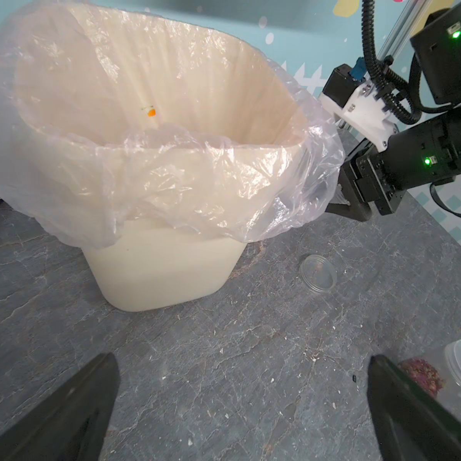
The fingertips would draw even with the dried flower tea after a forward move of 158 millimetres.
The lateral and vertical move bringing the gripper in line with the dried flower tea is 236 millimetres to the right and 225 millimetres down.
